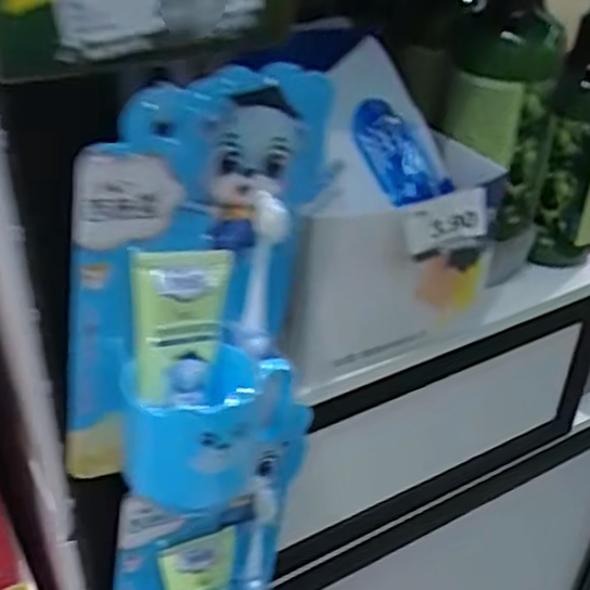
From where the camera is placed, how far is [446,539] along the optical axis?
3.402ft

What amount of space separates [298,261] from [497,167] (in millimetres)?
173

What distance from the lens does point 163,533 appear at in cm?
49.4

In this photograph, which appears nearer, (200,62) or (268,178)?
(200,62)

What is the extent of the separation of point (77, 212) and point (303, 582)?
1.411 ft

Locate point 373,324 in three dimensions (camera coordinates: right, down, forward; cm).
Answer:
(5.4, 2.0, 51.7)

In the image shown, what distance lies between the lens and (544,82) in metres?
0.519

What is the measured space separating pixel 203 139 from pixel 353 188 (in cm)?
15.0

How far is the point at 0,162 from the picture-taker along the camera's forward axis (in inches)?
14.20

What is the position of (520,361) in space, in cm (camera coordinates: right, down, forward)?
(19.5, 5.8, 65.5)

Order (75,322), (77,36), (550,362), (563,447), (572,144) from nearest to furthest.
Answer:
(77,36) < (75,322) < (572,144) < (550,362) < (563,447)

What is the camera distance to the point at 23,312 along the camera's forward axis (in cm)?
41.8

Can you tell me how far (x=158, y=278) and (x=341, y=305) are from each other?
149 mm

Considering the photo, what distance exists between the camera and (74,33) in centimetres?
30.9

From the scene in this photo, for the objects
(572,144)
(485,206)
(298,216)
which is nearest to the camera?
(298,216)

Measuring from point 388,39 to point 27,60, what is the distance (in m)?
0.350

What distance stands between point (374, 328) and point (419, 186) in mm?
105

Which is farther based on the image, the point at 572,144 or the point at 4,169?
the point at 572,144

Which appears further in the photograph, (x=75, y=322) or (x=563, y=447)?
(x=563, y=447)

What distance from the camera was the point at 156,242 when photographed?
1.233 ft

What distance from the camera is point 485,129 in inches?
21.22

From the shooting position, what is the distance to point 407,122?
0.530m

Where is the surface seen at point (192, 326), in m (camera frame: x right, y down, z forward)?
(-0.053, 0.017, 0.394)
